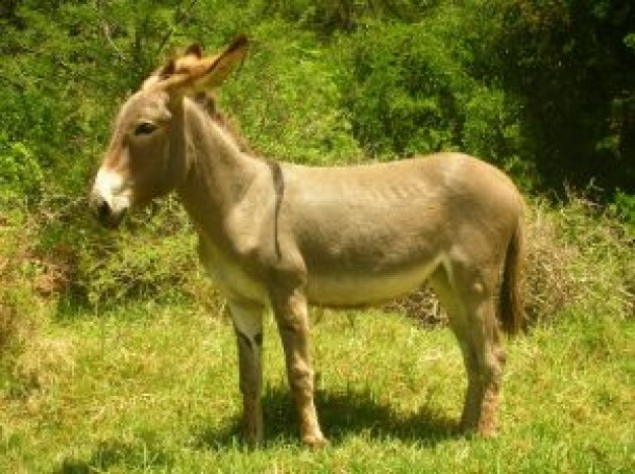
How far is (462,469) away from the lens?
4.74 meters

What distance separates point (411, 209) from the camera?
5.36m

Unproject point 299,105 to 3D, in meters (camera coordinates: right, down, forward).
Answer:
(-0.17, -1.25, 9.77)

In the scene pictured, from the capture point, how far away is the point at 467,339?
5.70 metres

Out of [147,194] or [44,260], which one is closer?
[147,194]

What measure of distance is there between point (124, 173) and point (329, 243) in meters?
1.09

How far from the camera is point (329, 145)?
9836 mm

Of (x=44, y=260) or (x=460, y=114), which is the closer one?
(x=44, y=260)

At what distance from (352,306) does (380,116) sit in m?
6.46

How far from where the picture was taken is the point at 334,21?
17.5 m

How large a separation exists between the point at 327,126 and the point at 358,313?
2353 millimetres

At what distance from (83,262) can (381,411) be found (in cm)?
361

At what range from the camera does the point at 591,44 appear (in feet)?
38.6

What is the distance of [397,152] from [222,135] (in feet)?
21.2

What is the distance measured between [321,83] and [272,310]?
582 centimetres

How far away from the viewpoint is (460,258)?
536 cm

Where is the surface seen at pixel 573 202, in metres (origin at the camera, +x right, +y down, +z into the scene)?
(2.35, -0.32, 9.48)

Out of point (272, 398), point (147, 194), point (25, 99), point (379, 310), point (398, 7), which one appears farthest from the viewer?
point (398, 7)

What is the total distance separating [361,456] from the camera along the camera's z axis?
195 inches

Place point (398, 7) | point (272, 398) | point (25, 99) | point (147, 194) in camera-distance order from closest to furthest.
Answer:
1. point (147, 194)
2. point (272, 398)
3. point (25, 99)
4. point (398, 7)

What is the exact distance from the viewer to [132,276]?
844 cm

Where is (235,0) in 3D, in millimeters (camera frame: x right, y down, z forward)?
(-812, -2350, 10281)

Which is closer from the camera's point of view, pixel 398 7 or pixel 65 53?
pixel 65 53
